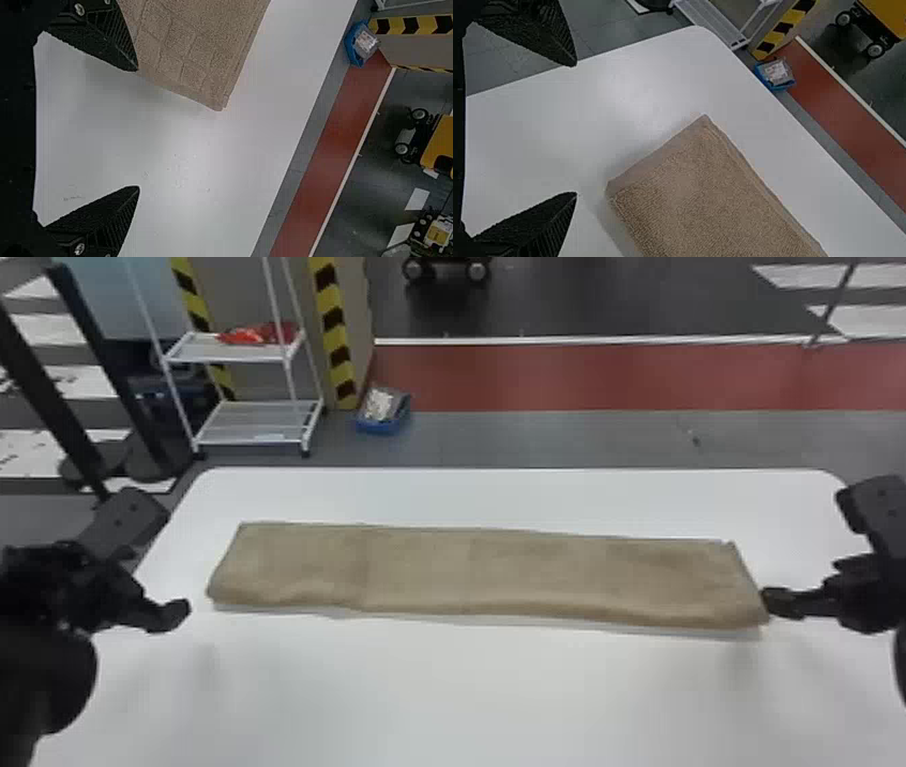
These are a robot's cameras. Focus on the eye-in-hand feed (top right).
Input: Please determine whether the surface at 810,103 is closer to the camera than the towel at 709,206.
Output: No.
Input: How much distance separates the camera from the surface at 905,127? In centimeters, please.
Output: Its depth is about 261.4 centimeters.
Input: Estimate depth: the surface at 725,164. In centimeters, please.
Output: That's 29.3 centimeters.
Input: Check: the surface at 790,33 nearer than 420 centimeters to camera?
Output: Yes.
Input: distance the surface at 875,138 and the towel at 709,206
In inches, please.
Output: Around 102.9 inches.
